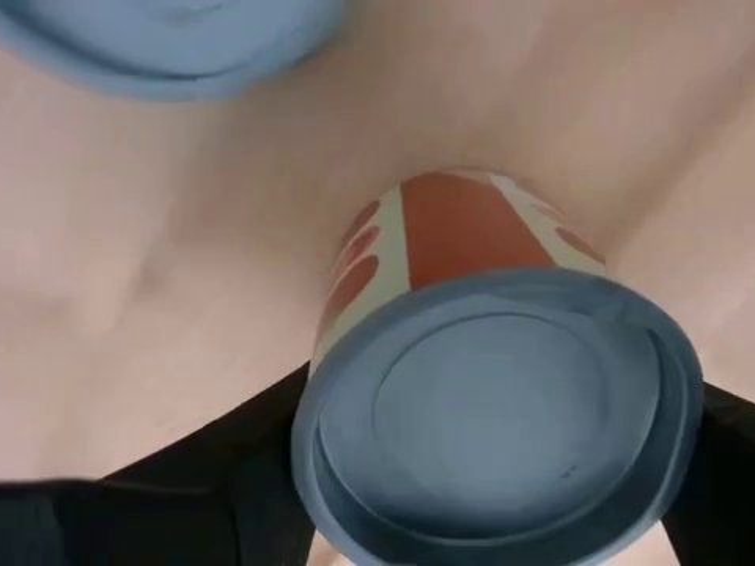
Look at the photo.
The distance separating the red-and-white can at (497,395) from the fingertips is 2.6 centimeters.
